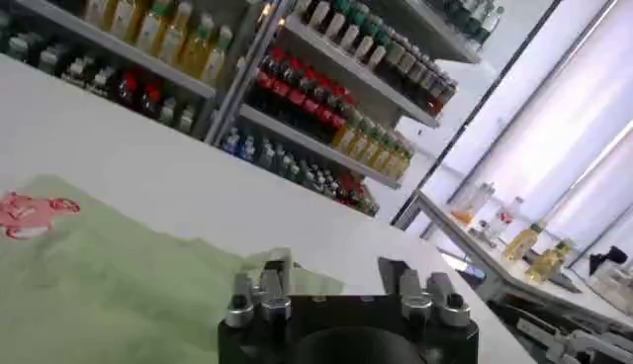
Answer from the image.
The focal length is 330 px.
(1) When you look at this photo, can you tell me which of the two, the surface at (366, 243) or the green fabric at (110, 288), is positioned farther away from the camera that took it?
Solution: the surface at (366, 243)
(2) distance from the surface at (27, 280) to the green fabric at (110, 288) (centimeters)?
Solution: approx. 4.7 cm
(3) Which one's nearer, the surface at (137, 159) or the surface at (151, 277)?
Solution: the surface at (151, 277)
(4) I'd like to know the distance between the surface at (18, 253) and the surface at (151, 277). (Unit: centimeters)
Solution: approx. 8.6 cm
